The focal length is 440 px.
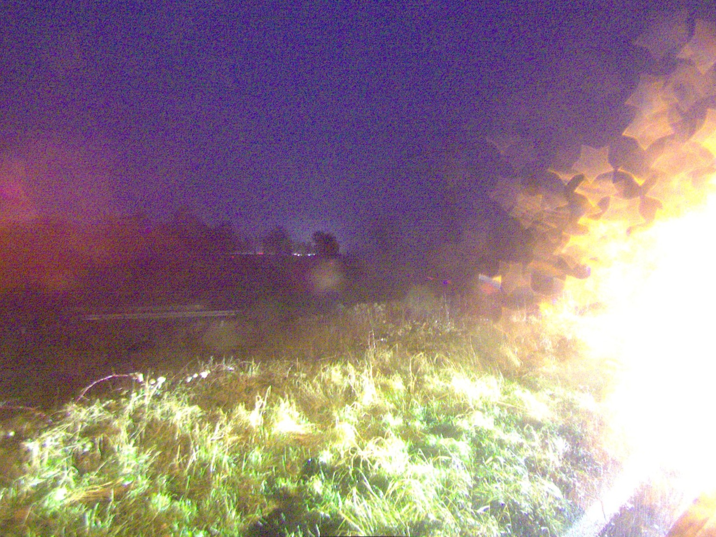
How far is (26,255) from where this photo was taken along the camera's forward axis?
6852 cm

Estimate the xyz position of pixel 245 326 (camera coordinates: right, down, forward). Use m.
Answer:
(-5.62, 2.79, 22.24)

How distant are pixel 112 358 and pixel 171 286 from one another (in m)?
51.4

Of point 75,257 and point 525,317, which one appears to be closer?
point 525,317

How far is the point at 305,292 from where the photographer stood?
2285 inches

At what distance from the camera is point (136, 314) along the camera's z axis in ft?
92.5

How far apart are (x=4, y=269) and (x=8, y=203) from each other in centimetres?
4335

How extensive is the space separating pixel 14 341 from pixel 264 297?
28.6 metres

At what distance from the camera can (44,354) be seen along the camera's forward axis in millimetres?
21480

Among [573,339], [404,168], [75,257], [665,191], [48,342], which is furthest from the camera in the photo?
[75,257]

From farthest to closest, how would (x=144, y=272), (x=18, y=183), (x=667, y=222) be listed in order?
(x=144, y=272) → (x=667, y=222) → (x=18, y=183)

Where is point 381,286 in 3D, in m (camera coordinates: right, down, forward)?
(3.59, 2.71, 68.99)

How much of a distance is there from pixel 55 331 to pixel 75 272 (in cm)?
5497

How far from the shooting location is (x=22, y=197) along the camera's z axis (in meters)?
31.1

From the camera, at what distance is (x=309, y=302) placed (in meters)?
45.9

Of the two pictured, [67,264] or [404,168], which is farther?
[67,264]

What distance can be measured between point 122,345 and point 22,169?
10902 millimetres

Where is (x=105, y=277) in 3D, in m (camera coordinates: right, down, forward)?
(-41.37, 1.43, 73.53)

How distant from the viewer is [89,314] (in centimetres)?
2803

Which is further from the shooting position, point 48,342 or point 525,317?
point 48,342

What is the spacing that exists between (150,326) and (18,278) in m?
52.8

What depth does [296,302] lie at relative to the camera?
149 ft

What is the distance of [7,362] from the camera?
63.8 feet
